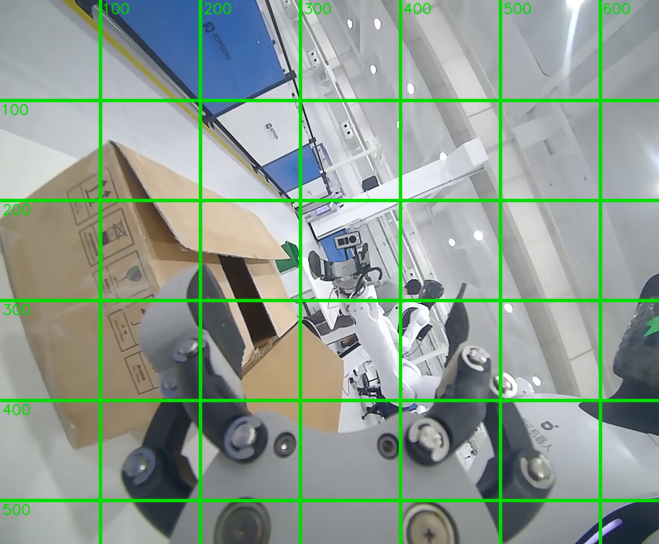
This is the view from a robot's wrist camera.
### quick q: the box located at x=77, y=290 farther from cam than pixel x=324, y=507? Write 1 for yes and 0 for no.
1

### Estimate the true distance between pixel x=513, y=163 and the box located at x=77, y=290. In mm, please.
5414mm.

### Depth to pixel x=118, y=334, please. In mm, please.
196mm.

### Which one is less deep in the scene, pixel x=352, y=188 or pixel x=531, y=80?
Pixel x=531, y=80.

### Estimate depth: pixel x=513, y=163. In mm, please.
4091mm.

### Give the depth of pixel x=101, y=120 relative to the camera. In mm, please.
1246mm.

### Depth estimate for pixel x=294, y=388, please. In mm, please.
278mm.

